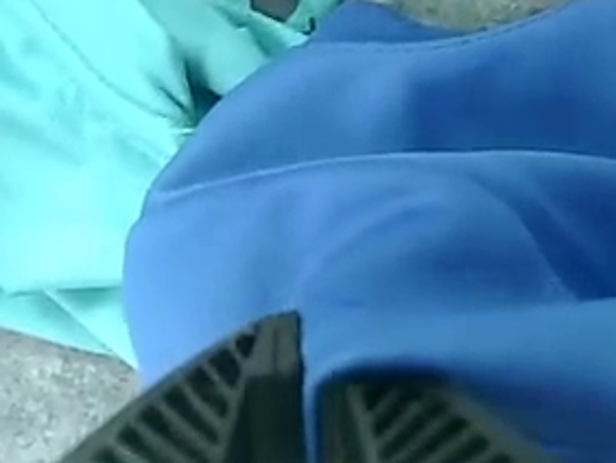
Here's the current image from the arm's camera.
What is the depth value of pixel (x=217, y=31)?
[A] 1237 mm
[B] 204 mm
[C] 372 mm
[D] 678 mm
[B]
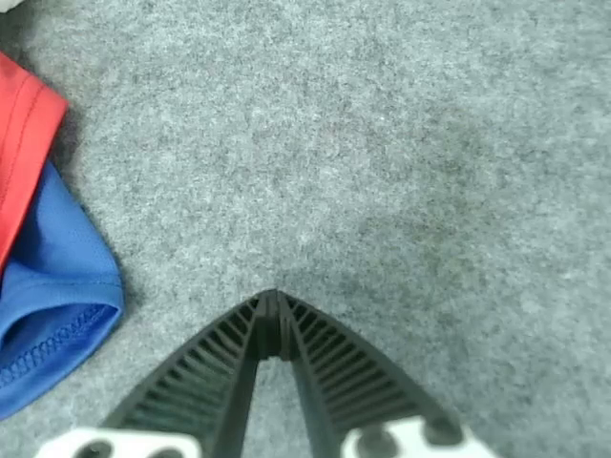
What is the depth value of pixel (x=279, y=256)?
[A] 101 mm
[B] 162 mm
[B]
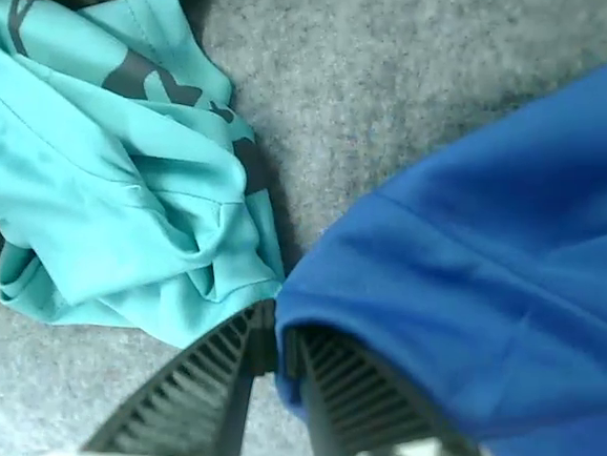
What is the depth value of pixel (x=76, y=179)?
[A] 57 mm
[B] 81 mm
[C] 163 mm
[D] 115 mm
[C]
